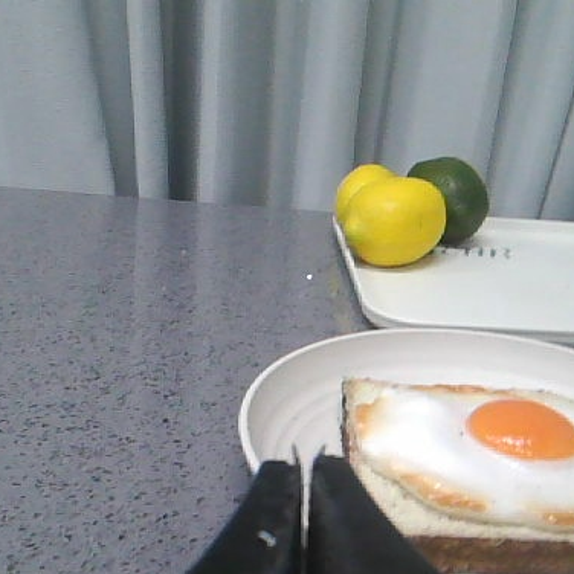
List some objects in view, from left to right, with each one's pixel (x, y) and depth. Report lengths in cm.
1. yellow lemon: [361, 176], 58.9 cm
2. yellow lemon: [394, 220], 51.1 cm

